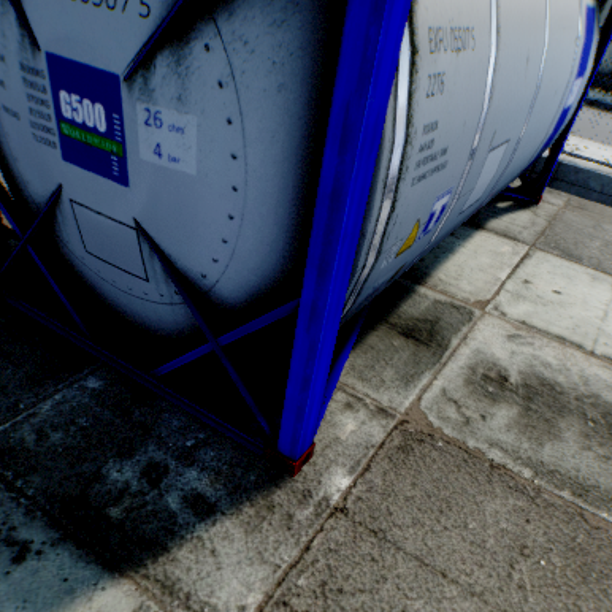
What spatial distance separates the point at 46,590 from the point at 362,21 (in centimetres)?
261

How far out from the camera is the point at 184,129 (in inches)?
94.5

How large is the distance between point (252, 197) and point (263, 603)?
191 centimetres

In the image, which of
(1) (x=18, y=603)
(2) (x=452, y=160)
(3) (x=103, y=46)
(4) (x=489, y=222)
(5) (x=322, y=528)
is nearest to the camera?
(1) (x=18, y=603)

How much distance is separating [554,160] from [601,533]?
615cm

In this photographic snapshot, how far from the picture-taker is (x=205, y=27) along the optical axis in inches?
87.4

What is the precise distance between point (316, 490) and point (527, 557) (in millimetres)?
1233

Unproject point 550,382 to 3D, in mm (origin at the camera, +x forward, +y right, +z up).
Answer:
(4098, 2012, -651)

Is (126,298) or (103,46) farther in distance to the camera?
(126,298)

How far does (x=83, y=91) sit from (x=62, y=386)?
176cm

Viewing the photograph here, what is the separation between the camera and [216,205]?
2.51 m

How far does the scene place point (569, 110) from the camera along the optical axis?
6817 millimetres

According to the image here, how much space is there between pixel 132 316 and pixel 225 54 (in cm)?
181

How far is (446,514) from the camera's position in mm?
2821

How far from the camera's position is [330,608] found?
2254 millimetres

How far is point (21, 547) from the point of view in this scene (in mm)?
2310

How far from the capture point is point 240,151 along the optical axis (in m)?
2.36

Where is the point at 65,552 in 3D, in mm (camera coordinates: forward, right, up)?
(2319, -1166, -1200)

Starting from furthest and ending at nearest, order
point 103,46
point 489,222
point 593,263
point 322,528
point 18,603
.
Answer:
point 489,222 > point 593,263 > point 322,528 > point 103,46 > point 18,603

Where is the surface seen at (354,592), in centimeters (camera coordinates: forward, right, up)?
(234, 24, -143)

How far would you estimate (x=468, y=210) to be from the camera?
4.49 meters

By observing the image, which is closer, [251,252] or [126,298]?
[251,252]

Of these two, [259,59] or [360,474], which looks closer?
[259,59]
